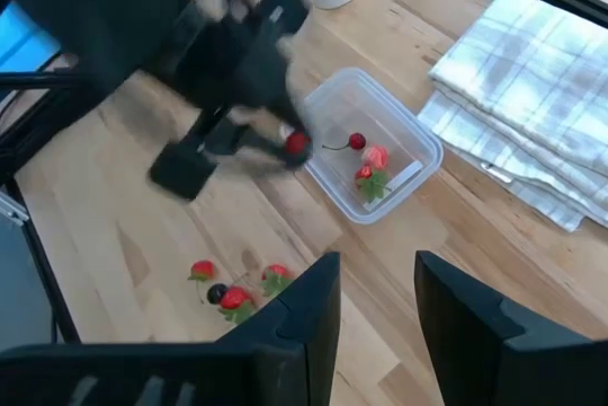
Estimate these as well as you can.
Centering the tool tip on the red strawberry at (296, 142) calls for a sideways translation of 0.056 metres to the left.
